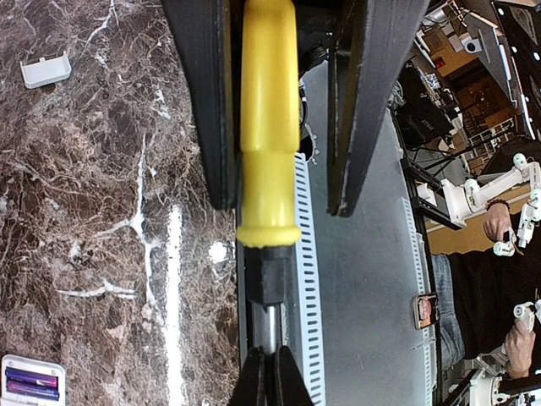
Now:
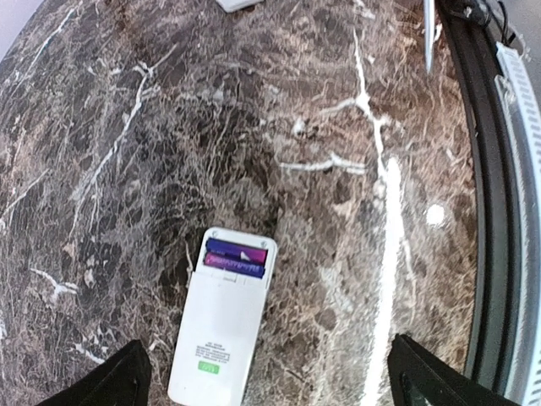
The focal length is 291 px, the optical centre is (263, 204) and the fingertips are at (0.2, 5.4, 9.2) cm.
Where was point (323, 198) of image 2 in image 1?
[98, 324]
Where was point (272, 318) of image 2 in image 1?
out of view
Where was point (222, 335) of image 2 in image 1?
out of view
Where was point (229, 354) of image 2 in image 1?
out of view
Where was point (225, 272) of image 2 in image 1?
[27, 397]
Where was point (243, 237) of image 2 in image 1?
[35, 366]
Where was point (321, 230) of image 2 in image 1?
[99, 352]
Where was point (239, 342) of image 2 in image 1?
out of view
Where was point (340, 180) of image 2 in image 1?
[112, 306]
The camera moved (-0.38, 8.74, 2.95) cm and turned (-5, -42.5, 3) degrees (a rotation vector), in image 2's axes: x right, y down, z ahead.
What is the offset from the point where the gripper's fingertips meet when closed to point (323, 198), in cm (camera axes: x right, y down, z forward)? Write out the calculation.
Match in image 1: (98, 324)
Lens distortion: too large to triangulate
Estimated depth ≈ 22.2 cm
Right of the camera = (x − centre x) × depth / focal length = (323 − 263) × 22.2 / 291 = 4.6 cm
Down from the camera = (y − centre y) × depth / focal length = (198 − 204) × 22.2 / 291 = -0.5 cm
From the fingertips = (right, down, depth) − fingertips = (4.6, -0.5, 22.2) − (0.2, 5.4, 9.2) = (4.4, -5.9, 13.0) cm
Between the fingers? no
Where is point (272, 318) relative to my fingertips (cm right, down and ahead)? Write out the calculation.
Match in image 1: out of view, so can't triangulate
Estimated depth ≈ 20.1 cm
Right of the camera ≈ 0.7 cm
Down from the camera ≈ 8.3 cm
From the fingertips = (right, down, depth) − fingertips = (0.7, 8.3, 20.1) − (0.2, 5.4, 9.2) = (0.5, 2.9, 10.9) cm
Between the fingers? no
